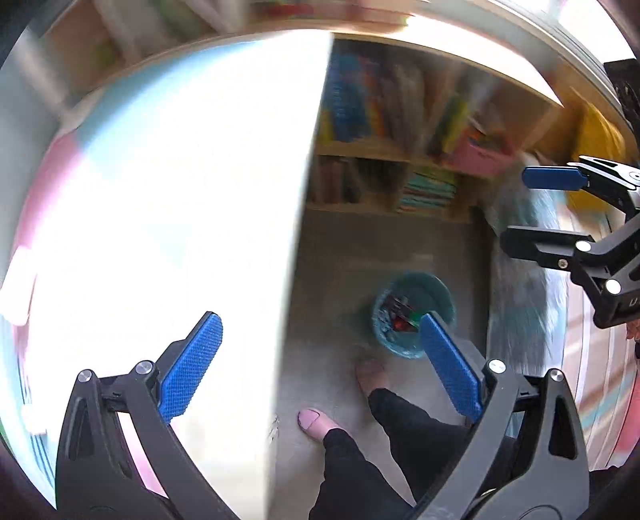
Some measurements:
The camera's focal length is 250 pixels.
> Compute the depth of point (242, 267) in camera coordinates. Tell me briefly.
The distance from the camera to point (242, 267) is 6.9 inches.
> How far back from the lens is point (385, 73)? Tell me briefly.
The camera sees point (385, 73) at a depth of 17.0 inches.
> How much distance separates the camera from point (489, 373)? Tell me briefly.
The distance from the camera to point (489, 373) is 2.4 inches.
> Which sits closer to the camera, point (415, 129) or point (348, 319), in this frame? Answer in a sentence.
Between point (415, 129) and point (348, 319), the one that comes first in depth is point (415, 129).
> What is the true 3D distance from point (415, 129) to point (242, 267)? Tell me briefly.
Going straight from point (415, 129) to point (242, 267) covers 21.1 inches.
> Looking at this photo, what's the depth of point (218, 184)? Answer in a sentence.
As far as I can tell, point (218, 184) is 7.6 inches from the camera.
